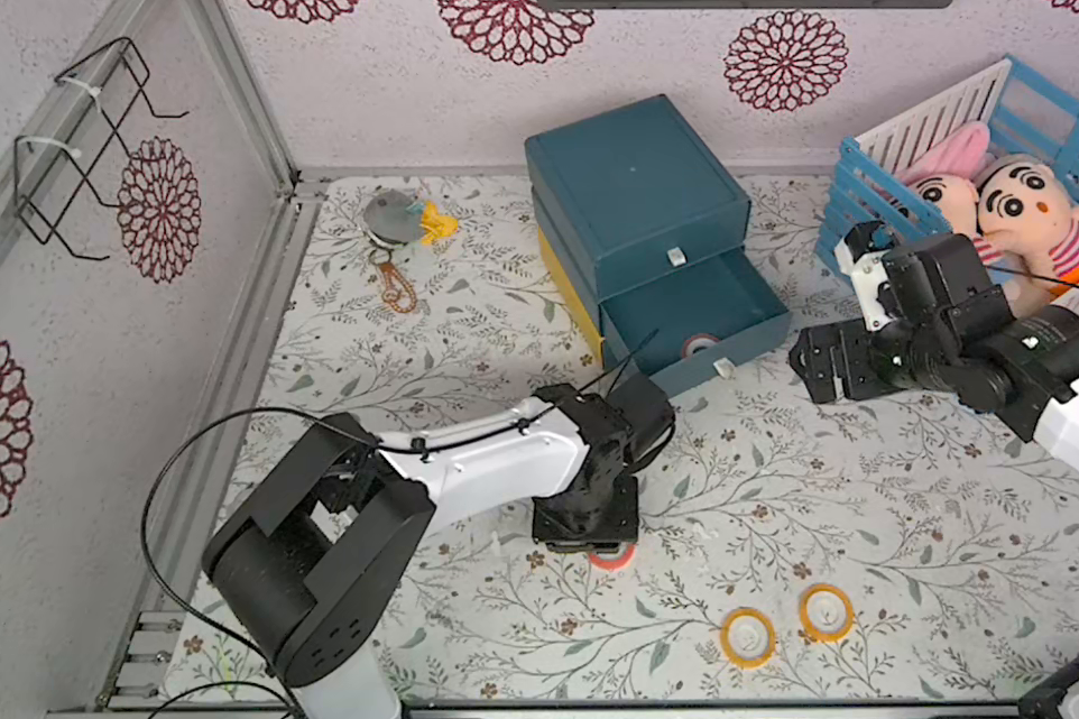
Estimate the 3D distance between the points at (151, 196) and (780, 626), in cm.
83.7
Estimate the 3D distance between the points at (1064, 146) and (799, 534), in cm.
60.2
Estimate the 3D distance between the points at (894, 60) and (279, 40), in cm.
83.2
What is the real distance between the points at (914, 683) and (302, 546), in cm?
61.1
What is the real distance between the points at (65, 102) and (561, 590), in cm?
67.6
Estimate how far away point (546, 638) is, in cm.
83.2
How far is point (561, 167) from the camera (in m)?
0.938
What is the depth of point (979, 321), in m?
0.596
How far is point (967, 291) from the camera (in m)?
0.594
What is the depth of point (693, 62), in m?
1.152
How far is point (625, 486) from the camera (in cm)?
82.6
